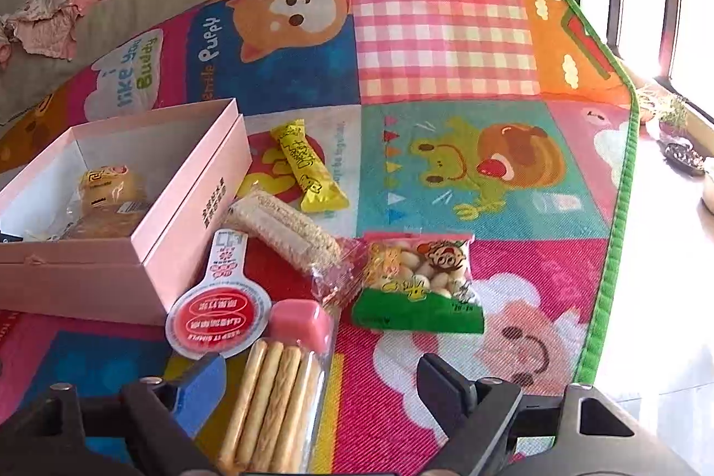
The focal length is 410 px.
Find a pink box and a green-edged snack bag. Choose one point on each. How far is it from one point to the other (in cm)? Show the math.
Pink box: at (116, 266), depth ≈ 20.6 cm
Green-edged snack bag: at (417, 279), depth ≈ 22.5 cm
Difference in the image plane ≈ 16.5 cm
Depth difference = 22.5 − 20.6 = 1.9 cm
Straight-line distance = √(difference in the image plane² + depth difference²) = √(16.5² + 1.9²) = 16.6 cm
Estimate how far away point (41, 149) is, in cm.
47.8
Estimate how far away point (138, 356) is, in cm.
22.5
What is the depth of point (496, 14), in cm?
36.5
